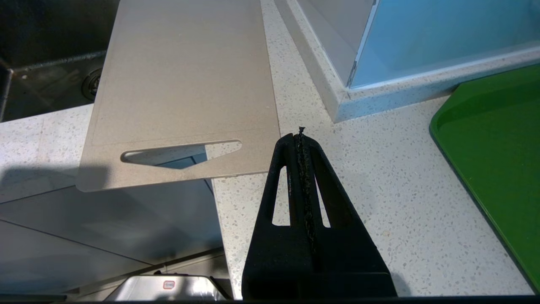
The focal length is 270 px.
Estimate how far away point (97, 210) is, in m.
0.49
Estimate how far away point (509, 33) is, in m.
0.33
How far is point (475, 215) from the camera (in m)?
0.31
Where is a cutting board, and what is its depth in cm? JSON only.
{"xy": [181, 84], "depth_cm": 40.5}
